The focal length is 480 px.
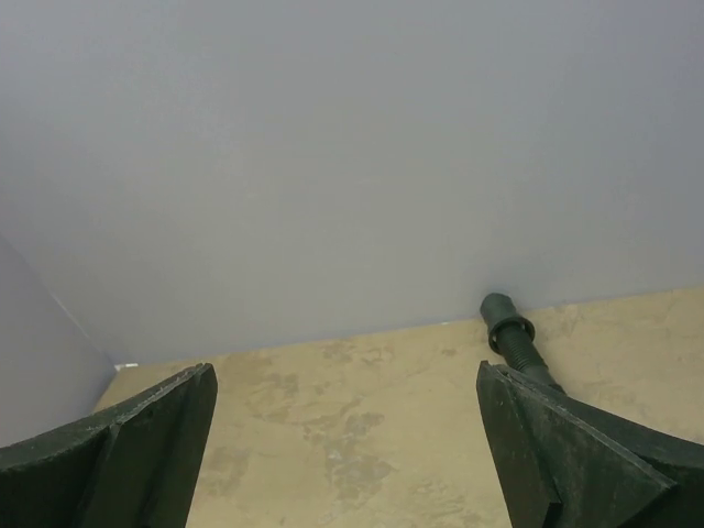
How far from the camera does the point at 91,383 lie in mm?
976

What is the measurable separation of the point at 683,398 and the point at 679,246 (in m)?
0.220

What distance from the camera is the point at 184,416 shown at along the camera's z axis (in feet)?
0.391

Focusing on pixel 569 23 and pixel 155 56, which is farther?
pixel 155 56

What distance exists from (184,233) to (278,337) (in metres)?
0.258

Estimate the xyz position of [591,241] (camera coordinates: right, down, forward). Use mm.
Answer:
(347, -33, 690)

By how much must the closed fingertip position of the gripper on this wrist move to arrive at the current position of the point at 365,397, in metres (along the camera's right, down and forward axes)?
(0.023, 0.170, 0.595)

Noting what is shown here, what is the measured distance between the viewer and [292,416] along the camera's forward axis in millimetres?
758

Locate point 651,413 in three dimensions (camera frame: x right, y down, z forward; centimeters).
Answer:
(36.9, 18.3, 57.9)

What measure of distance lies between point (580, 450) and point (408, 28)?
567 mm

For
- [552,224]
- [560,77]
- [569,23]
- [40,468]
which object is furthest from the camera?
[552,224]

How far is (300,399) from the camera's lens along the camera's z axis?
0.778 meters

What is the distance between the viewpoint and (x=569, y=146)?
2.013 feet

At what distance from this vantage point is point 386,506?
59.0 centimetres

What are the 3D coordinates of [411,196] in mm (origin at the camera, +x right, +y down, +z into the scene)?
(86, -97, 689)

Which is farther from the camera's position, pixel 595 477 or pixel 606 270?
pixel 606 270

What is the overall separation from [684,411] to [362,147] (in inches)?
20.50

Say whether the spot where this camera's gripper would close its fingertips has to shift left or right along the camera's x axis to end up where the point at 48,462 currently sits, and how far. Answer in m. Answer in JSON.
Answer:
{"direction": "left", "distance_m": 0.042}

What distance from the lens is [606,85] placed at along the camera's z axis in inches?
22.15

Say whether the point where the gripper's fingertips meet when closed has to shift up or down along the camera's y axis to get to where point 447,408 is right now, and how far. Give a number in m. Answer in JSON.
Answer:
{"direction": "down", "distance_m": 0.168}

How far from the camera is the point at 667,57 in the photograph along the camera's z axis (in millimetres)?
535

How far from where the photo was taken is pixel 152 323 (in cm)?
92.9

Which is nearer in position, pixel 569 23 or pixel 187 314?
pixel 569 23

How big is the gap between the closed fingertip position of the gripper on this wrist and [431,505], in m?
0.509

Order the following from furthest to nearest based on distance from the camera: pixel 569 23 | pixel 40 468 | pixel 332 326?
1. pixel 332 326
2. pixel 569 23
3. pixel 40 468

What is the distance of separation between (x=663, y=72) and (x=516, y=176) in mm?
198

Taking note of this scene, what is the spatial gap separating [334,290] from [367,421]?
0.224 metres
